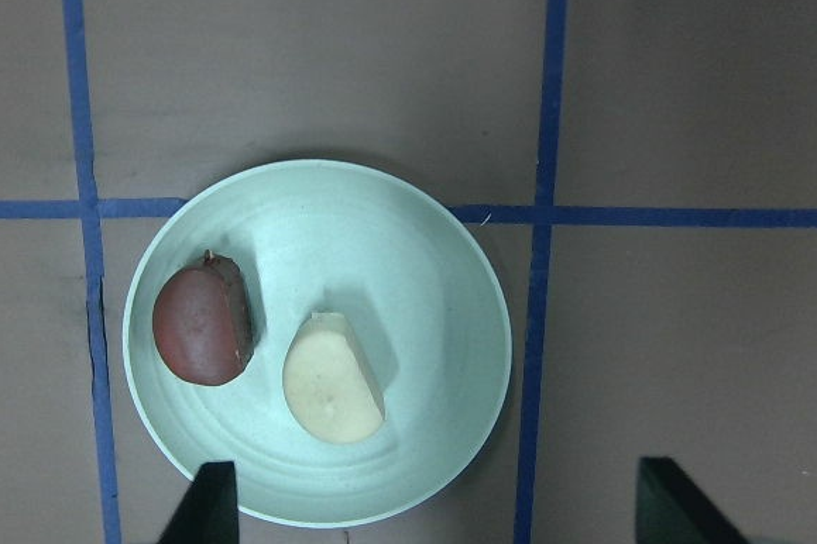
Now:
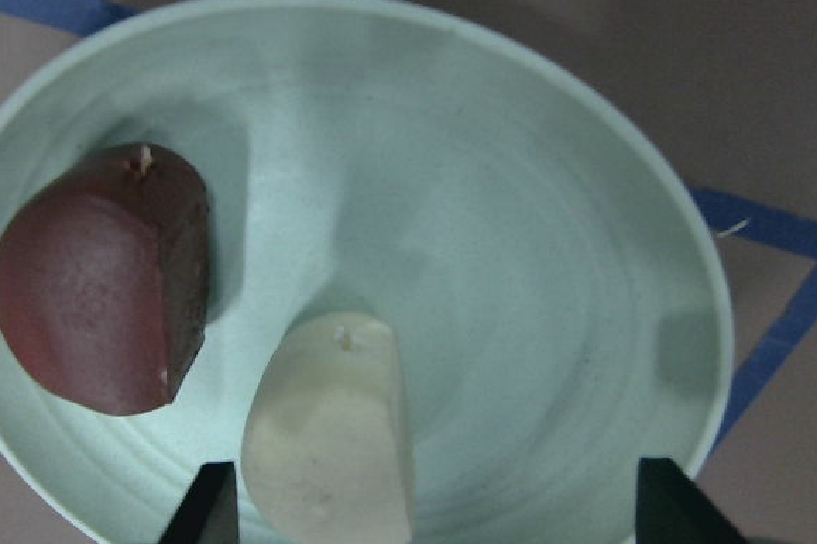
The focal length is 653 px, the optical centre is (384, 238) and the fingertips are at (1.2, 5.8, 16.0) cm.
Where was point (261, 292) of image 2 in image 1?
[277, 320]
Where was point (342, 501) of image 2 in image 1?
[339, 398]
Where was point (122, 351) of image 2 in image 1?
[216, 343]
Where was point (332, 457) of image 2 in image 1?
[326, 371]
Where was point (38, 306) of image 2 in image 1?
[176, 328]
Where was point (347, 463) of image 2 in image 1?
[335, 373]
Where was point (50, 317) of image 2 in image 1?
[181, 333]
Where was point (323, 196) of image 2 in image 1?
[294, 259]
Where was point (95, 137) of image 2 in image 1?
[185, 259]
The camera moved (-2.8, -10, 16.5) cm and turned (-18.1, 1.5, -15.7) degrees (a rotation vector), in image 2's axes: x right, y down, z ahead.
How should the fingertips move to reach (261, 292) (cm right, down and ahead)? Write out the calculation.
Match in image 1: (277, 320)
Lens distortion: small
With the camera's turn undone = (277, 320) rotated by (18.1, -1.5, 15.7) degrees = (267, 79)
Shift in y = 79 - 292 = -213 px
Pixels from centre = 79 - 238 = -159 px
Depth = (focal length * move down - pixels from centre * move ahead) / shift = (653 * (-10) - (-159) * 16.5) / (-213) = (-6530 - (-2623.5)) / (-213) = -3906.5 / (-213) = 18.3 cm
Right of the camera = (x - centre x) * depth / focal length = (261 - 384) * 18.3 / 653 = -3.4 cm
Down from the camera = (y - centre y) * depth / focal length = (292 - 238) * 18.3 / 653 = 1.5 cm
From the fingertips = (right, down, depth) - fingertips = (-3.4, 1.5, 18.3) - (1.2, 5.8, 16.0) = (-4.6, -4.3, 2.3) cm
Is that point where the fingertips would close? no
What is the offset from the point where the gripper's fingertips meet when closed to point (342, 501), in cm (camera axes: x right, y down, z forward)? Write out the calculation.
Match in image 1: (339, 398)
Lens distortion: small
With the camera's turn undone = (339, 398) rotated by (18.1, -1.5, 15.7) degrees = (310, 171)
Shift in y = 171 - 501 = -330 px
Pixels from centre = 171 - 238 = -67 px
Depth = (focal length * move down - pixels from centre * move ahead) / shift = (653 * (-10) - (-67) * 16.5) / (-330) = (-6530 - (-1105.5)) / (-330) = -5424.5 / (-330) = 16.4 cm
Right of the camera = (x - centre x) * depth / focal length = (342 - 384) * 16.4 / 653 = -1.1 cm
Down from the camera = (y - centre y) * depth / focal length = (501 - 238) * 16.4 / 653 = 6.6 cm
From the fingertips = (right, down, depth) - fingertips = (-1.1, 6.6, 16.4) - (1.2, 5.8, 16.0) = (-2.3, 0.8, 0.4) cm
Is that point where the fingertips would close? maybe
